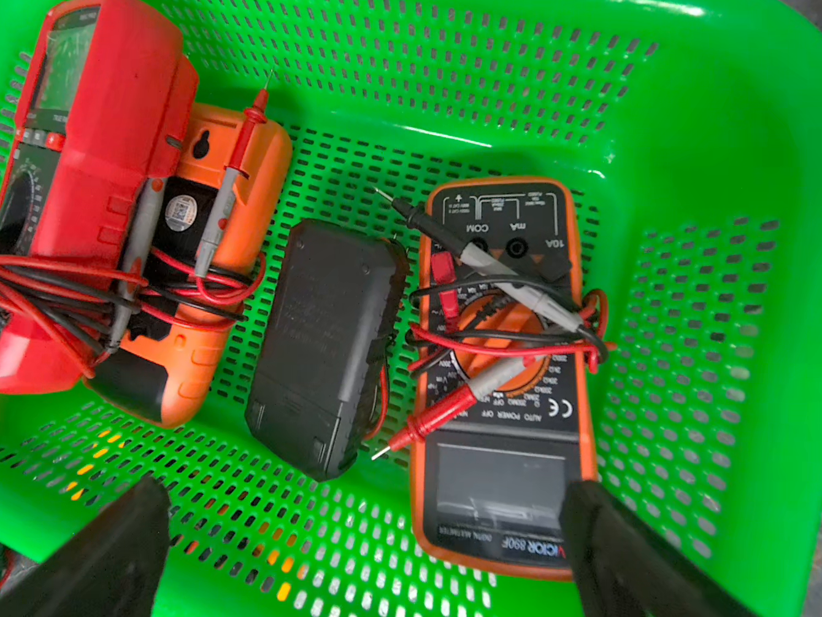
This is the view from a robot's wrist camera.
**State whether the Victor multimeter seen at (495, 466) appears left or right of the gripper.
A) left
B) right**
B) right

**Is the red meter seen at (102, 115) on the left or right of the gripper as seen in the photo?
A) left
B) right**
A) left

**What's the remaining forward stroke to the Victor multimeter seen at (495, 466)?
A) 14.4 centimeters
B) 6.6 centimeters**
B) 6.6 centimeters

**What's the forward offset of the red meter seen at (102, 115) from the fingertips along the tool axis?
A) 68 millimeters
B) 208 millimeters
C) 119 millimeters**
C) 119 millimeters

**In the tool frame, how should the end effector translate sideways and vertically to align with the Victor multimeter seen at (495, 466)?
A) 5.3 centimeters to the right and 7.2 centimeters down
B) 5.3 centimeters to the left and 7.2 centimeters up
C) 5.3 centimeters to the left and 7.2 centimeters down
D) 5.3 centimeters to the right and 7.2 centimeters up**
A) 5.3 centimeters to the right and 7.2 centimeters down

